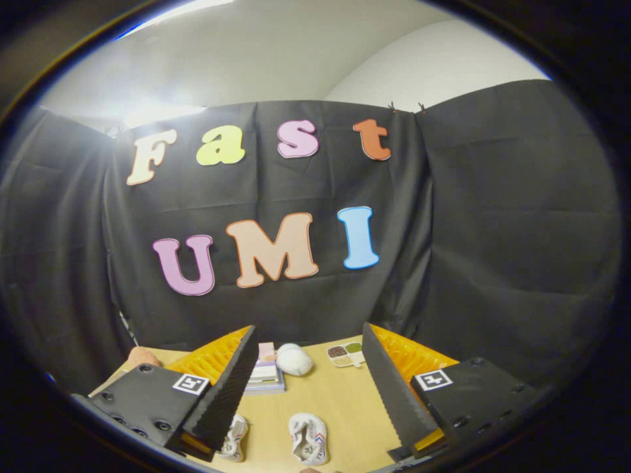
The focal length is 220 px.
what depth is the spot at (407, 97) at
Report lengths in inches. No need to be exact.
roughly 44 in
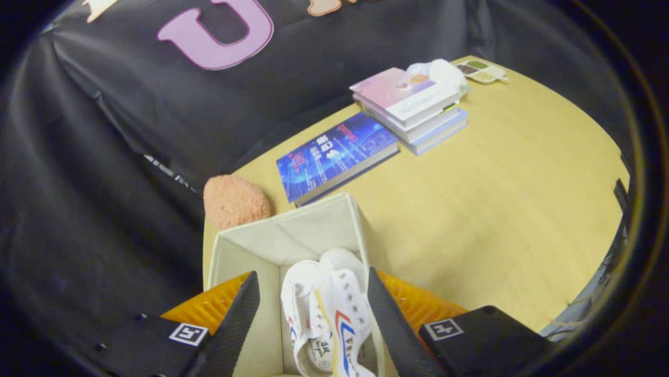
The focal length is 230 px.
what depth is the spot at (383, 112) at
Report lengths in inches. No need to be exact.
roughly 18 in
